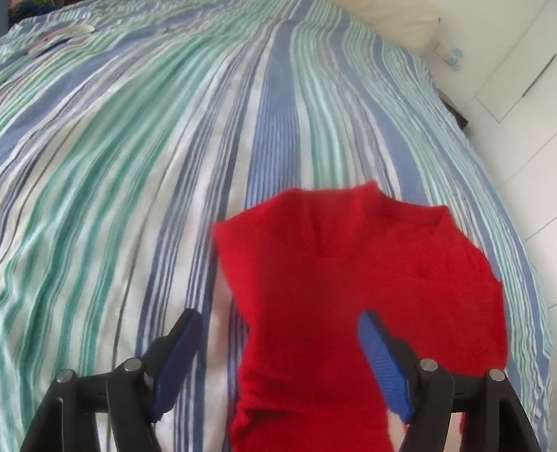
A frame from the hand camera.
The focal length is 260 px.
the spot at pixel <471, 184> camera distance: 45.0 cm
the spot at pixel <439, 232> distance from lens: 28.3 cm
the spot at pixel <90, 210> compared to the spot at pixel <319, 111>, nearer: the spot at pixel <90, 210>
estimated depth of the spot at pixel <333, 239>: 21.3 cm
3D distance between the spot at pixel <439, 232> and the spot at pixel <204, 290>: 28.5 cm
the spot at pixel <90, 210> to the spot at pixel <319, 111> dist: 31.3 cm
distance from the spot at pixel <333, 239> to the spot at pixel <159, 271>: 13.8 cm
depth reading for the spot at pixel <204, 290>: 15.6 cm
